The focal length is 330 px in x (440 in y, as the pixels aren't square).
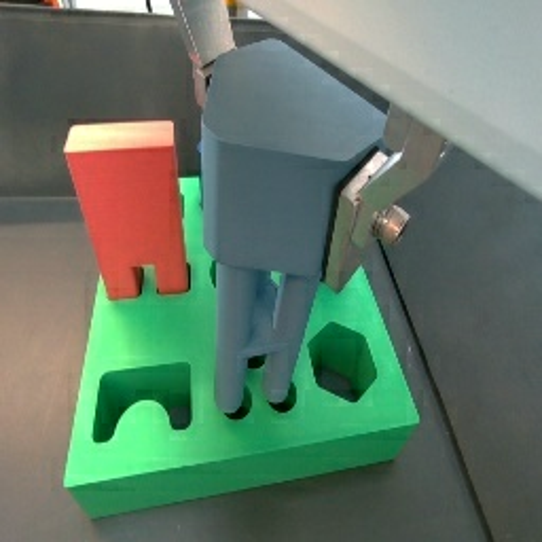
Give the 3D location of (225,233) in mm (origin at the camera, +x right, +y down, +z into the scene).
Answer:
(-16, -11, 131)

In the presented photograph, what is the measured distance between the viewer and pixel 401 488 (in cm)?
25.1

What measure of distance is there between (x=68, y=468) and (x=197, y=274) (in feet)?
0.453

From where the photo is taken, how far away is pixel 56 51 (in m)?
0.342

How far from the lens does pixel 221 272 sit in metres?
0.151

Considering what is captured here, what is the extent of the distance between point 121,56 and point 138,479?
12.50 inches

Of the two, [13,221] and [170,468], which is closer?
[170,468]

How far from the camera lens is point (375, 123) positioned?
4.86 inches

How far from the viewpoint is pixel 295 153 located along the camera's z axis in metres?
0.110

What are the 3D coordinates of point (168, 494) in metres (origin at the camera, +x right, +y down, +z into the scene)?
(-0.065, 0.114, 0.222)

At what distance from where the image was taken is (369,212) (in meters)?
0.111

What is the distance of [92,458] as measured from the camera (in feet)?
0.656

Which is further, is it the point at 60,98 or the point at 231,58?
the point at 60,98

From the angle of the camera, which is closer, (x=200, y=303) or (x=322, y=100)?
(x=322, y=100)

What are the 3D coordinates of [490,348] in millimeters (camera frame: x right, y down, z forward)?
(187, 48, 272)

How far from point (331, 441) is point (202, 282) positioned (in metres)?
0.139

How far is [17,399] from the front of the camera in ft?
0.876

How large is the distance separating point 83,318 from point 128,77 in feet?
0.659

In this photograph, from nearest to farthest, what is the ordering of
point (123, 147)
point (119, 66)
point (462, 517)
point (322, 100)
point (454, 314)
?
point (322, 100) < point (123, 147) < point (462, 517) < point (454, 314) < point (119, 66)

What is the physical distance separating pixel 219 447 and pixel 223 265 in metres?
0.107

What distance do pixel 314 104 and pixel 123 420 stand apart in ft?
0.609

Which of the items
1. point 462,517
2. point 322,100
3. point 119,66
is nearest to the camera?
point 322,100

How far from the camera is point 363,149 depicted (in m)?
0.115
